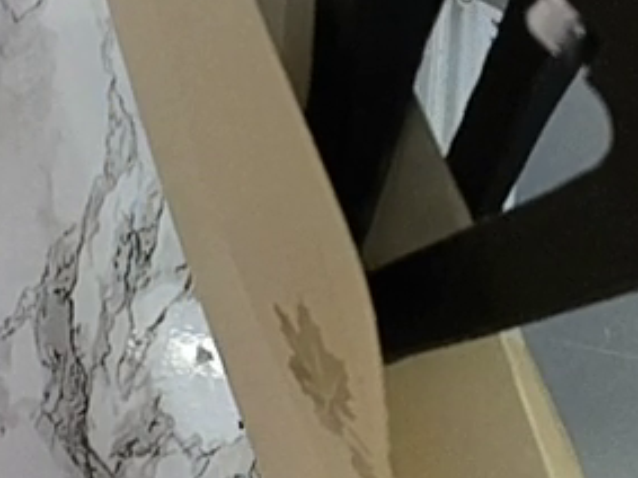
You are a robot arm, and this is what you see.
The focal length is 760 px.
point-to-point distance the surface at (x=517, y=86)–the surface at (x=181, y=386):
19.0 cm
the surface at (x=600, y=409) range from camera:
42.2 cm
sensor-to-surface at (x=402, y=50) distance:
8.8 cm
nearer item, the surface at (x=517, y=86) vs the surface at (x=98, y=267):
the surface at (x=517, y=86)
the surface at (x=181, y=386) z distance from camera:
26.4 cm
